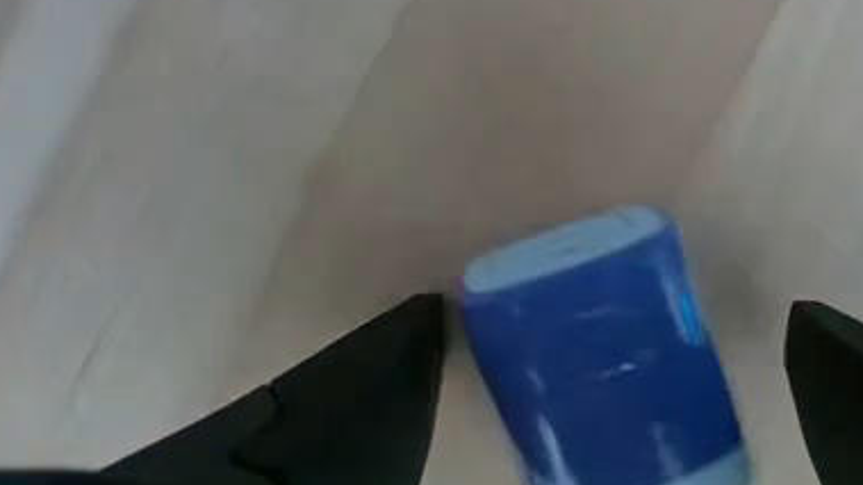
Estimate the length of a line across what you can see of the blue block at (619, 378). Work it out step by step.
True span ≈ 2.6 cm
Endpoints: (502, 416), (712, 349)
Apparent span = √((712 - 502)² + (416 - 349)²) = 220 px
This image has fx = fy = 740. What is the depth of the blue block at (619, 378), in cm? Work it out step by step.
Distance from the camera = focal length · true span / apparent span = 740 · 2.6 / 220 = 8.7 cm
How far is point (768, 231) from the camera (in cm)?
11.0
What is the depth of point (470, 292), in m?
0.087
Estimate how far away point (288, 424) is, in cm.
6.7
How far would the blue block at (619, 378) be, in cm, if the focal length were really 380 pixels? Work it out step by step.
Distance from the camera = focal length · true span / apparent span = 380 · 2.6 / 220 = 4.5 cm
